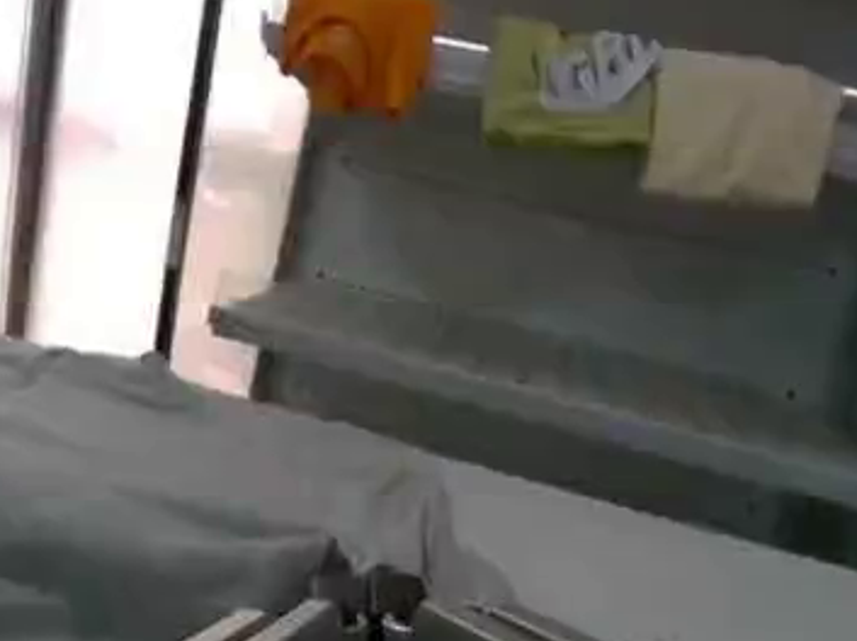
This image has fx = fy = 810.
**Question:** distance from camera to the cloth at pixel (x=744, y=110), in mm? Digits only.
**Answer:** 883

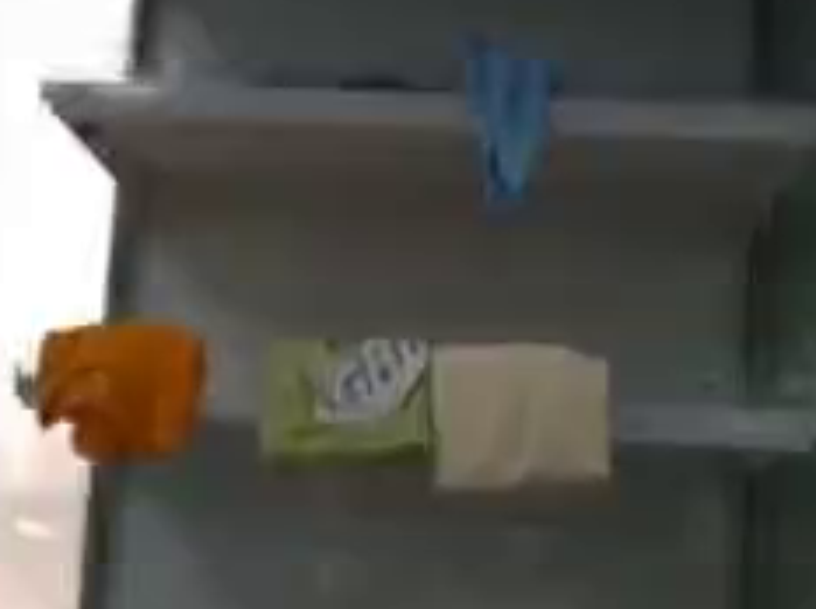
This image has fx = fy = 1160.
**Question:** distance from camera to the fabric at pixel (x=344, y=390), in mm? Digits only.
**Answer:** 1272

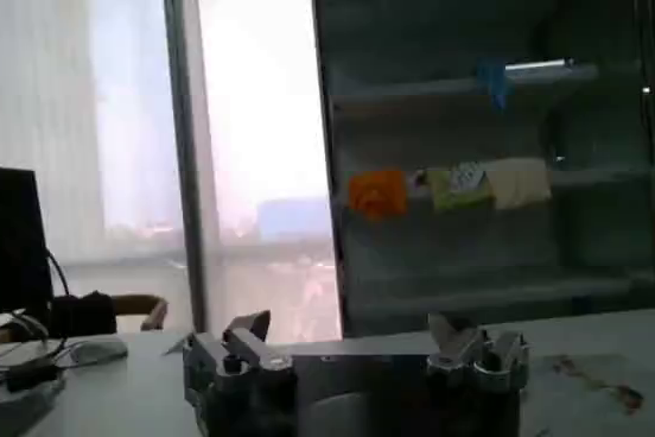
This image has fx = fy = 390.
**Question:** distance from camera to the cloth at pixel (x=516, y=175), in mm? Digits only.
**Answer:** 1248

